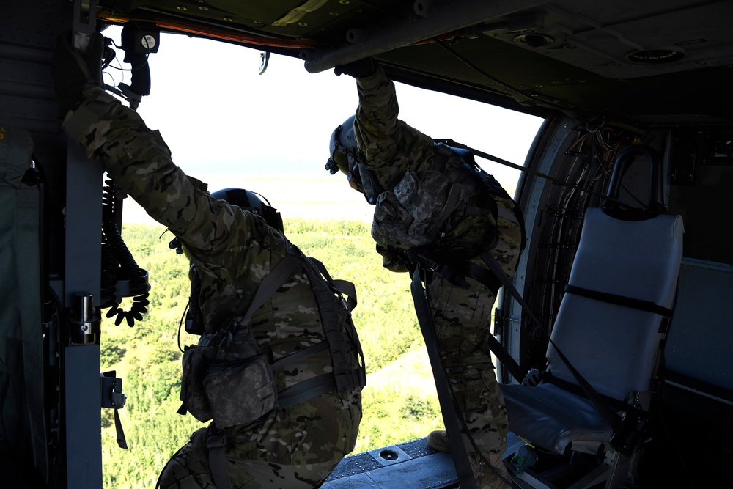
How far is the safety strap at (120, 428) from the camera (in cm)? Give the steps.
Edge pixels: (114, 409), (124, 449)
Actual size ~ 13.4 cm
Apparent size = sqrt((124 - 114)**2 + (449 - 409)**2) = 41 px
Focal length ~ 560 px
Distance from the camera = focal length * actual size / apparent size = 560 * 13.4 / 41 = 183.0 cm
